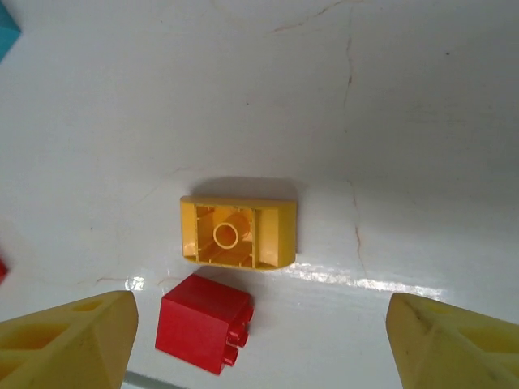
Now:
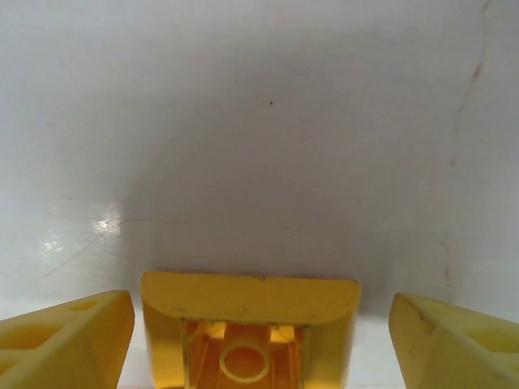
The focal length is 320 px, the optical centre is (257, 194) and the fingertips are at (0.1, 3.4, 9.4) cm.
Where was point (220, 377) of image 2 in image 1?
[213, 244]
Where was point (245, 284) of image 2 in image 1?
[232, 198]
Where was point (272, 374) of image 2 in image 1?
[239, 244]
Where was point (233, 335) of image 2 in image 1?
[221, 218]
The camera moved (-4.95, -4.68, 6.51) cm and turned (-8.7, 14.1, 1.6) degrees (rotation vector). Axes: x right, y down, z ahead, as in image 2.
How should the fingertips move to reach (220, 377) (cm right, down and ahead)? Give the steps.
Same point in image 1: (213, 244)
Lens distortion: small
With the camera's turn undone = (213, 244) rotated by (8.7, -14.1, -1.6) degrees = (130, 199)
Shift in y = 199 − 377 = -178 px
Pixels from centre = 199 − 194 = 5 px
Depth = (focal length × move down − pixels from centre × move ahead) ÷ shift = (320 × (-4.68) − 5 × 6.51) ÷ (-178) = (-1497.6 − 32.55) ÷ (-178) = -1530.15 ÷ (-178) = 8.6 cm
Right of the camera = (x − centre x) × depth ÷ focal length = (220 − 257) × 8.6 ÷ 320 = -1.0 cm
Down from the camera = (y − centre y) × depth ÷ focal length = (377 − 194) × 8.6 ÷ 320 = 4.9 cm
Offset = (right, down, depth) − fingertips = (-1.0, 4.9, 8.6) − (0.1, 3.4, 9.4) = (-1.1, 1.5, -0.8) cm
Between the fingers? maybe
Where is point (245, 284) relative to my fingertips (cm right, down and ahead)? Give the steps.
Same point in image 1: (232, 198)
Lens distortion: small
With the camera's turn undone = (232, 198) rotated by (8.7, -14.1, -1.6) degrees = (148, 150)
Shift in y = 150 − 284 = -134 px
Pixels from centre = 150 − 194 = -44 px
Depth = (focal length × move down − pixels from centre × move ahead) ÷ shift = (320 × (-4.68) − (-44) × 6.51) ÷ (-134) = (-1497.6 − (-286.44)) ÷ (-134) = -1211.16 ÷ (-134) = 9.0 cm
Right of the camera = (x − centre x) × depth ÷ focal length = (245 − 257) × 9.0 ÷ 320 = -0.3 cm
Down from the camera = (y − centre y) × depth ÷ focal length = (284 − 194) × 9.0 ÷ 320 = 2.5 cm
Offset = (right, down, depth) − fingertips = (-0.3, 2.5, 9.0) − (0.1, 3.4, 9.4) = (-0.4, -0.9, -0.4) cm
Between the fingers? yes
